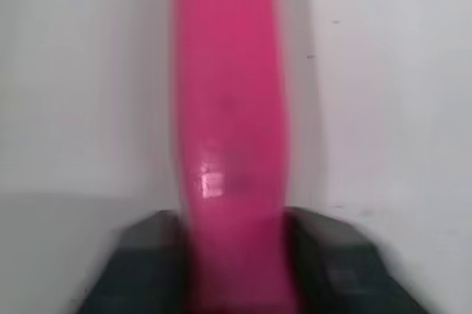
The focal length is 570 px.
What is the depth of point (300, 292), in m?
0.086
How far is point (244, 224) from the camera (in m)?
0.092
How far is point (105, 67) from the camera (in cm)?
12.1
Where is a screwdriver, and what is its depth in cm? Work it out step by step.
Position in the image: (219, 51)
Edges: (186, 210), (284, 204)
Apparent size = √((284 - 186)² + (210 - 204)²) = 98 px
Actual size ≈ 1.6 cm
Distance = focal length × actual size / apparent size = 570 × 1.6 / 98 = 9.3 cm
